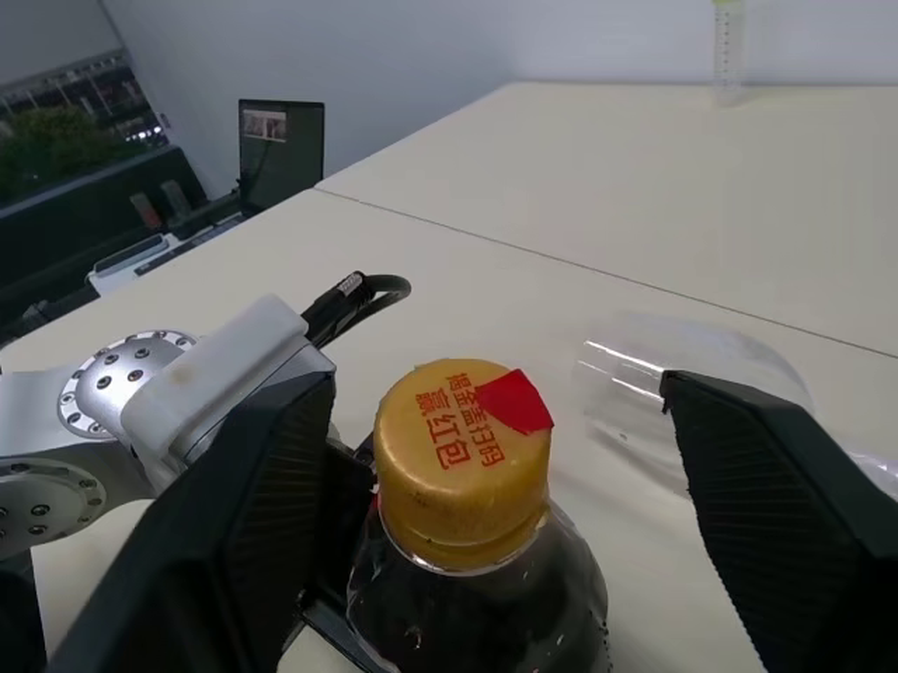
Width of the yellow cap located at column 463, row 480 greater than 1 cm? Yes or no?

yes

If I'm looking through this camera, how far away is the bottle located at column 474, row 578? A rough figure will do.

Close to 10 cm.

what's the real distance the yellow cap located at column 463, row 480 to the bottle located at column 474, row 578
A rough figure will do.

That's roughly 3 cm.

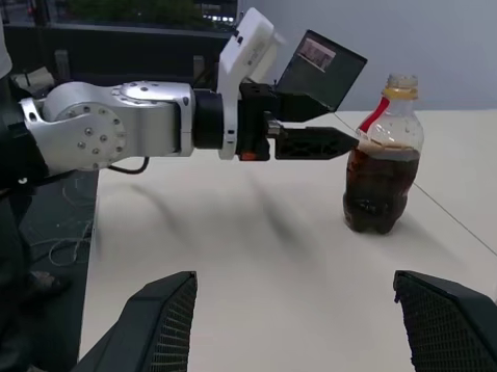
Width of the dark drink located at column 381, row 171 greater than 4 cm? Yes or no?

yes

If I'm looking through this camera, how far away is the dark drink located at column 381, row 171? A rough figure will do.

Close to 37 cm.

